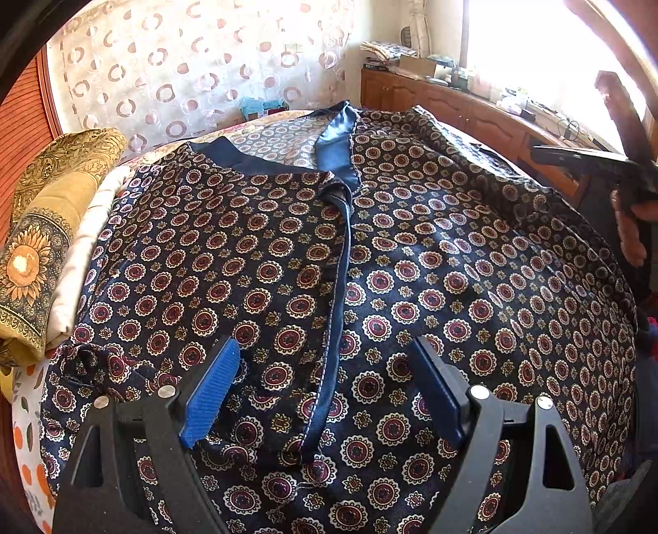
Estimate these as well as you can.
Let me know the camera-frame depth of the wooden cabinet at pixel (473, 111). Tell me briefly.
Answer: About 988 millimeters from the camera.
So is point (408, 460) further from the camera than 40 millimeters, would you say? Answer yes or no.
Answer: Yes
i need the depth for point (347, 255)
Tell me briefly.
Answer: About 149 millimeters.
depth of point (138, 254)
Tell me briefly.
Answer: Maybe 153 millimeters.
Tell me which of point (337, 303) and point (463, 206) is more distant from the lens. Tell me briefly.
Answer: Point (463, 206) is the farther one.
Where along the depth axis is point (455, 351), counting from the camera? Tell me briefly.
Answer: The camera is 113 millimeters from point (455, 351).
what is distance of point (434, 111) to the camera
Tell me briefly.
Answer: Its depth is about 1233 millimeters.
